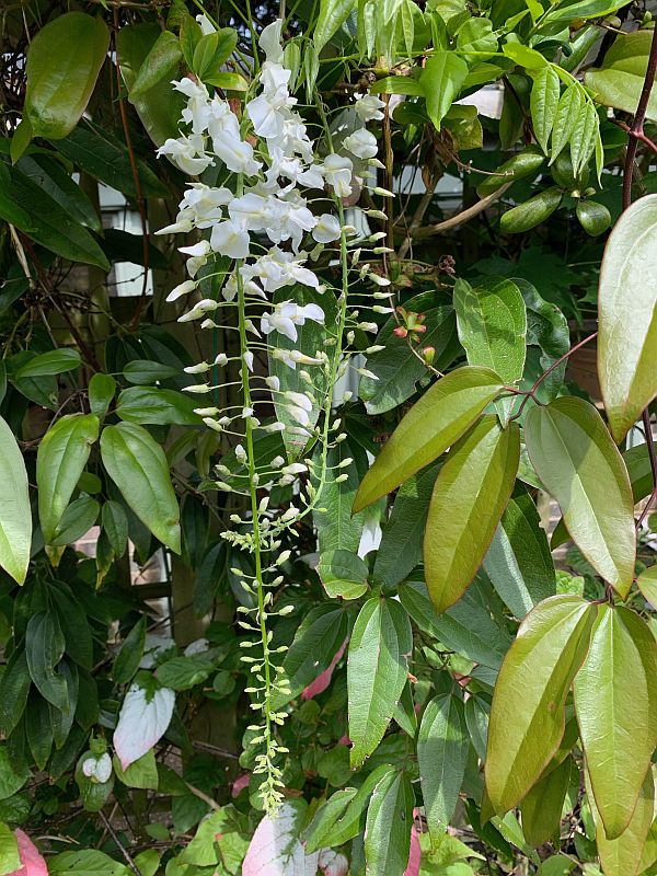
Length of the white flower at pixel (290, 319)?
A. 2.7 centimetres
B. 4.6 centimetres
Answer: A
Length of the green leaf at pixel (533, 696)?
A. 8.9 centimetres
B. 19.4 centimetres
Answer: A
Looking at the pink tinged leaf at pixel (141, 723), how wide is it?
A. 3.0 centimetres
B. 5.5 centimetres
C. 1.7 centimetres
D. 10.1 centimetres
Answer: A
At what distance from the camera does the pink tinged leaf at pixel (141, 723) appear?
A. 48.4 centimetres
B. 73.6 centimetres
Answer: B
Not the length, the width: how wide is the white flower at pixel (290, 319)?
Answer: 1.7 centimetres.
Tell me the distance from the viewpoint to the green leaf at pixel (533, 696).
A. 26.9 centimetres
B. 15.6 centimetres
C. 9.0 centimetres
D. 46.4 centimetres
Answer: D
